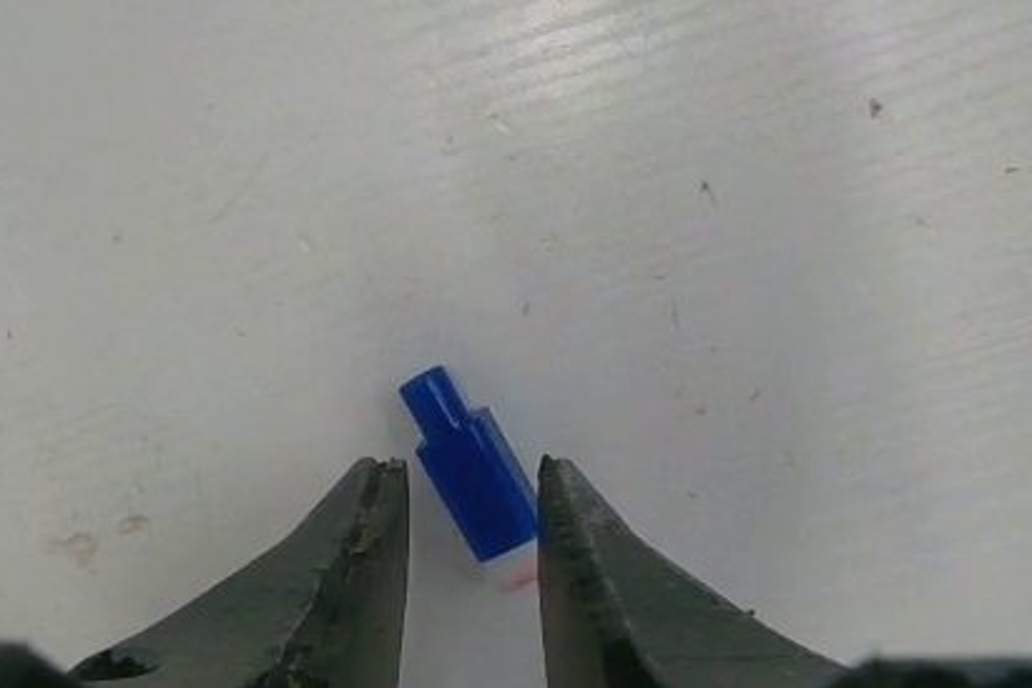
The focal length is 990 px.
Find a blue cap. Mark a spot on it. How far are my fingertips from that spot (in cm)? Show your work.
Where the fingertips would meet: pixel (471, 486), depth ≈ 14.9 cm
Blue cap: pixel (488, 495), depth ≈ 16.8 cm
Forward = object depth − fingertip depth = 16.8 − 14.9 = 1.9 cm
Right of the fingertips ≈ 0.3 cm
Down from the fingertips ≈ 0.4 cm
Total distance = √(forward² + right² + down²) = √(1.9² + 0.3² + 0.4²) = 2.0 cm
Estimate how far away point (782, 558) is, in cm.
17.3
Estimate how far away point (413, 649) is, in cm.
18.6
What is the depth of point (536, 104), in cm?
16.4
